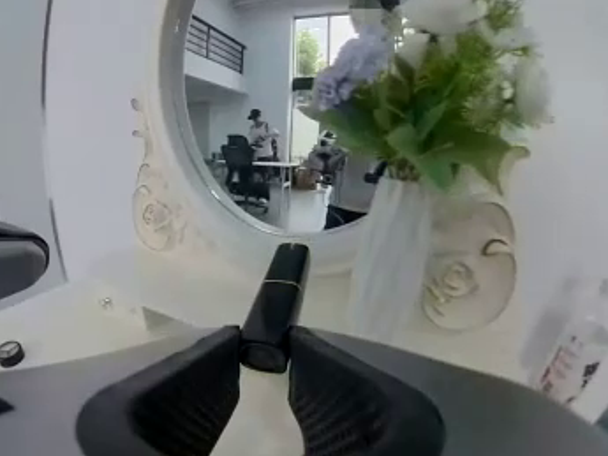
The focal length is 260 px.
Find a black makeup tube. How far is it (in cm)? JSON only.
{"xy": [275, 294], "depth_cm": 11.8}
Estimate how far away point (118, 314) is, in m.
0.436
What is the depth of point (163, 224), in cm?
48.8
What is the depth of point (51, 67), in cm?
84.5
